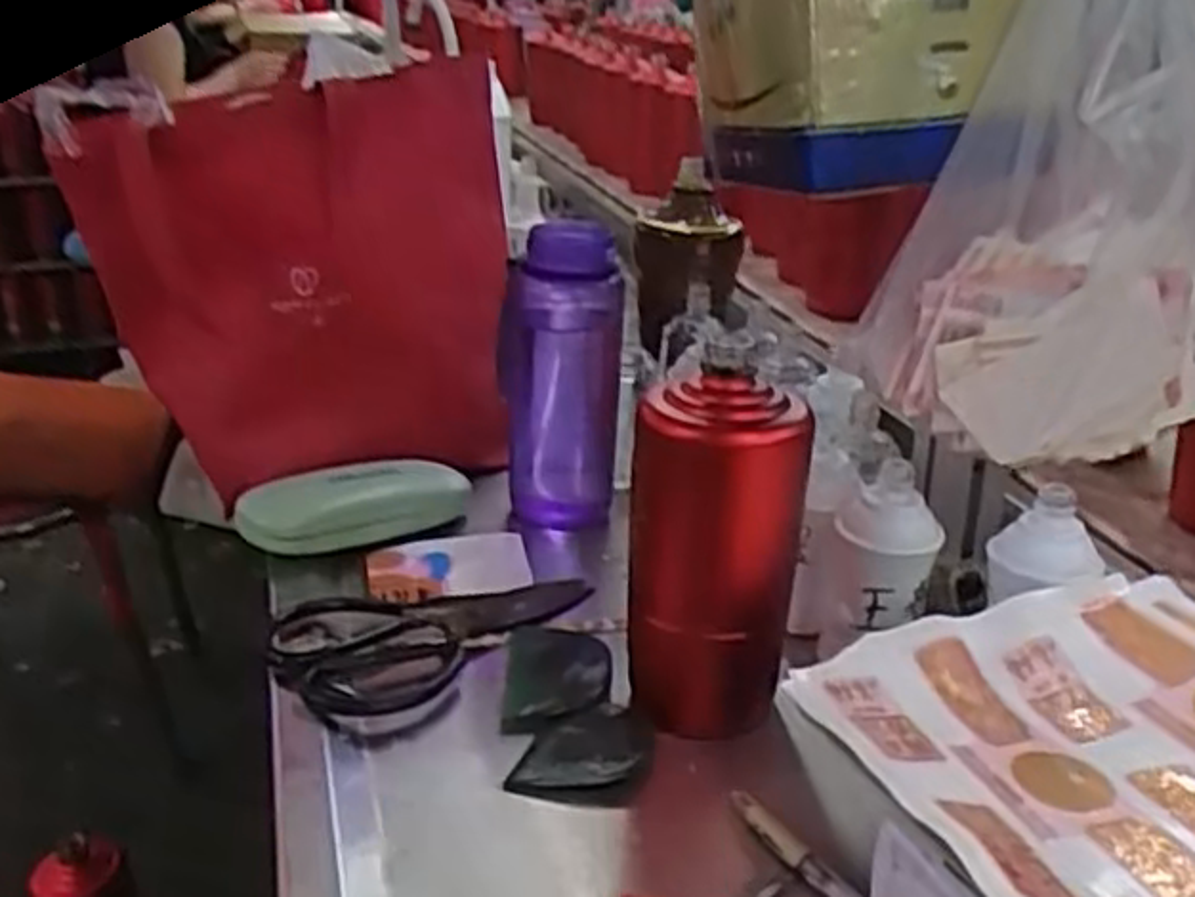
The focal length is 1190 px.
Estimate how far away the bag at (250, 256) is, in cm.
81.4
